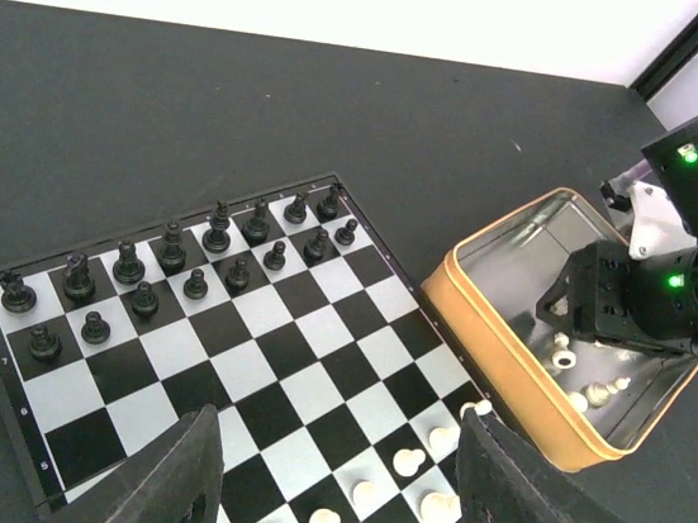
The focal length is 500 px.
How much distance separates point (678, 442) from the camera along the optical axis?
40.9cm

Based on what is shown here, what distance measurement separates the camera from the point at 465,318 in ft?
1.200

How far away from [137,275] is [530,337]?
0.309 m

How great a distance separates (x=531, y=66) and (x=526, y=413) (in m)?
0.544

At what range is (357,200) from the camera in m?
0.440

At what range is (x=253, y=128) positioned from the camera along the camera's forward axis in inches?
17.68

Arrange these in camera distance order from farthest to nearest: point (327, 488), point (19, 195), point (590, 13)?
point (590, 13)
point (19, 195)
point (327, 488)

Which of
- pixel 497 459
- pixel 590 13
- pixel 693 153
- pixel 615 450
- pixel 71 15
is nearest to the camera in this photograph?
pixel 497 459

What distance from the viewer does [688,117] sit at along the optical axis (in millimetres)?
750

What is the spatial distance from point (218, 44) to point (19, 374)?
0.370 metres

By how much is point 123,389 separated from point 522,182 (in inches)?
17.16

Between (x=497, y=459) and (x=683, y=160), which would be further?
(x=683, y=160)

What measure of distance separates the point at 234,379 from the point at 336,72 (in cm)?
36.8

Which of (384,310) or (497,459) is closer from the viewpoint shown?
(497,459)

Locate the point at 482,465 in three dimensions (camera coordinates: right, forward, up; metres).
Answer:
(0.021, 0.079, -0.033)

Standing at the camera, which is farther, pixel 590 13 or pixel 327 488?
pixel 590 13

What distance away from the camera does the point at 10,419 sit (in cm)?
25.4

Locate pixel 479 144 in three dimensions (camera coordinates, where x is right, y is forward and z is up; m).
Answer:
(0.143, 0.549, 0.128)

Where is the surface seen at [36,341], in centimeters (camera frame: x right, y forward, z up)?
(-17.4, 26.9, -4.4)

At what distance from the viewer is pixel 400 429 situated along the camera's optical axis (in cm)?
31.9

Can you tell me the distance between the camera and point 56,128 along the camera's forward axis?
38.0 cm

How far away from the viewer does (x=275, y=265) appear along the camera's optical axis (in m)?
0.353

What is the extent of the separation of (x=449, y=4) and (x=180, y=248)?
0.457m
